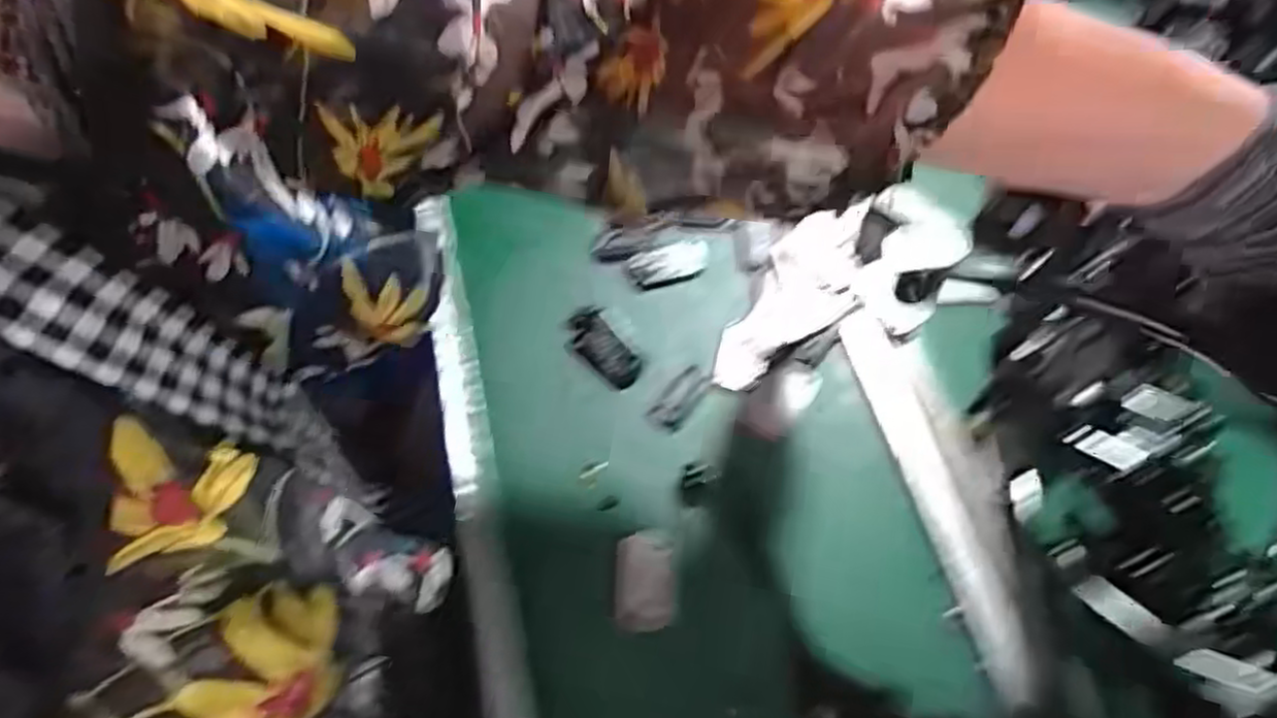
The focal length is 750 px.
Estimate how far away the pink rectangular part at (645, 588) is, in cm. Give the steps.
Edges: (647, 530), (644, 632)
Real size ≈ 5.6 cm
Apparent size = √((647 - 644)² + (632 - 530)²) = 102 px
Distance from the camera = focal length × real size / apparent size = 750 × 5.6 / 102 = 41.2 cm
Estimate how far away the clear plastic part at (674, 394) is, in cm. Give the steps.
Edges: (700, 368), (655, 425)
Real size ≈ 4.6 cm
Apparent size = √((700 - 655)² + (425 - 368)²) = 73 px
Distance from the camera = focal length × real size / apparent size = 750 × 4.6 / 73 = 47.3 cm
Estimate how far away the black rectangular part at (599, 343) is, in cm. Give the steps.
Edges: (572, 314), (632, 385)
Real size ≈ 6.0 cm
Apparent size = √((632 - 572)² + (385 - 314)²) = 93 px
Distance from the camera = focal length × real size / apparent size = 750 × 6.0 / 93 = 48.4 cm
